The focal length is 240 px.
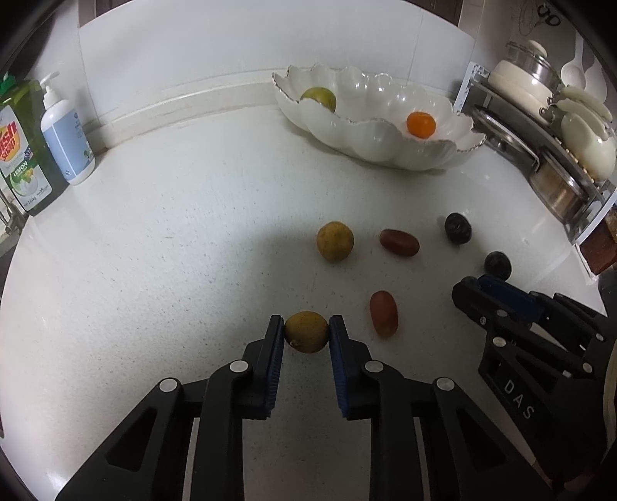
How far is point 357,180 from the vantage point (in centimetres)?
22.2

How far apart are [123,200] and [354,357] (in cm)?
26.0

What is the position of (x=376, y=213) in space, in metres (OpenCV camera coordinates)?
(0.062, -0.042, 0.199)

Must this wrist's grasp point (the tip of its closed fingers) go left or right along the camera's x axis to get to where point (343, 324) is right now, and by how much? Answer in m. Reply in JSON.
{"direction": "right", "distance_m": 0.017}

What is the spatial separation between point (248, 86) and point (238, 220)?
268 mm

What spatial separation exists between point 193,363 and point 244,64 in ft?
1.30

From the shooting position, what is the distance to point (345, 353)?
8.5 centimetres

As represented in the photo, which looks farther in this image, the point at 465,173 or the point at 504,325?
the point at 465,173

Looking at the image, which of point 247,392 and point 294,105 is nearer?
point 247,392

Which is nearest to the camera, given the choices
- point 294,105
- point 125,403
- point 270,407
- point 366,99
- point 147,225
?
point 270,407

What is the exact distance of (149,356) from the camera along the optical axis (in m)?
0.12

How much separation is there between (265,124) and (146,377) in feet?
1.03

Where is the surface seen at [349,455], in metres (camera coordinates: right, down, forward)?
(0.025, 0.109, 0.098)

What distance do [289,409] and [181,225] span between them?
0.528 ft

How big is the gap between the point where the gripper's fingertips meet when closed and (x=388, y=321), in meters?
0.05

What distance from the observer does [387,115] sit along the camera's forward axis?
0.32 meters

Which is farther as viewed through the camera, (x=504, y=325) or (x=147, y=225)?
(x=147, y=225)

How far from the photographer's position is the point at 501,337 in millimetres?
80

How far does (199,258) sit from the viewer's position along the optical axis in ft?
0.53

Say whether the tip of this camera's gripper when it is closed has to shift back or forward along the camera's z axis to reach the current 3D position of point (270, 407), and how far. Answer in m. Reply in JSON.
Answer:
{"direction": "back", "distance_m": 0.065}

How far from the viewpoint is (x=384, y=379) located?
0.222ft

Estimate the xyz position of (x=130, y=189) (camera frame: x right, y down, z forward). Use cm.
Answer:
(-19.7, -8.1, 20.3)

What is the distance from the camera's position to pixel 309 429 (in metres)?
0.11

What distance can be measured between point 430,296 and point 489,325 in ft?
0.21

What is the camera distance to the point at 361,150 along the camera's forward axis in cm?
20.4

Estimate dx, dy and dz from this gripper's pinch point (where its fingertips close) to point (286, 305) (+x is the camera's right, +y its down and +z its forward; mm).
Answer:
(-12, -7, 18)

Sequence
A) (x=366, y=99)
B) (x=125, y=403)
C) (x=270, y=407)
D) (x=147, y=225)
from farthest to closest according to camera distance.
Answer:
(x=366, y=99) → (x=147, y=225) → (x=125, y=403) → (x=270, y=407)
